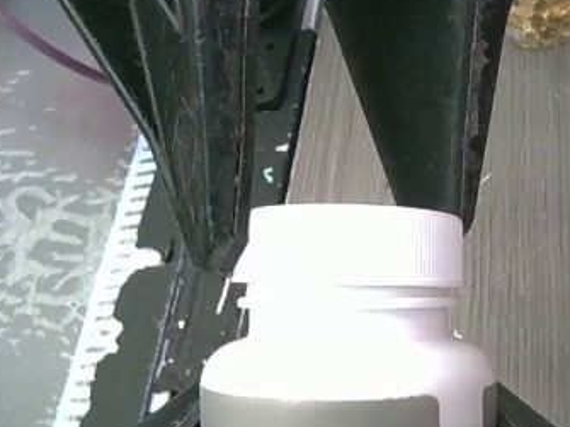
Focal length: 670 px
Along whichever side is longest, how long is the white cap near (332, 245)? -> 3.4 cm
How much jaw opening does the white cap near (332, 245) require? -> 1.2 cm
Let me check the distance from the white pill bottle near (347, 412) to the white cap near (332, 245). -> 2.4 cm
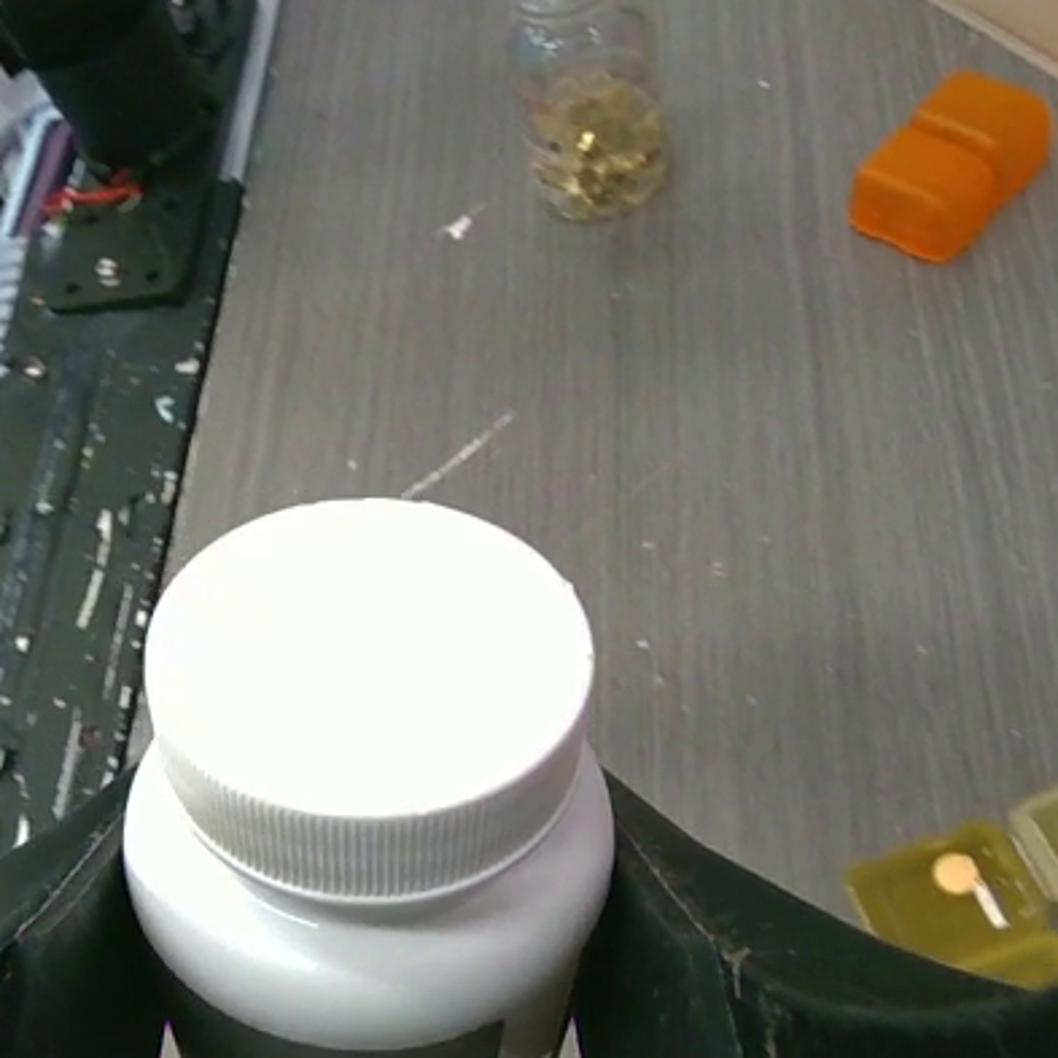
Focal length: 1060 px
How much jaw opening does the orange pill box near (978, 138) require? -> 4.1 cm
Let me check the distance from the orange pill box near (978, 138) to the white pill bottle near (367, 817). -> 36.9 cm
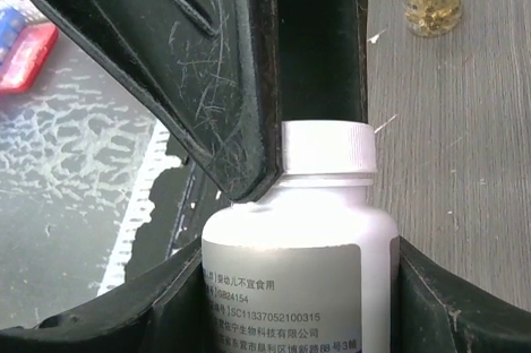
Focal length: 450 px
Let me check the distance from the white pill bottle near (300, 261) to the white cap near (318, 147). -> 2.5 cm
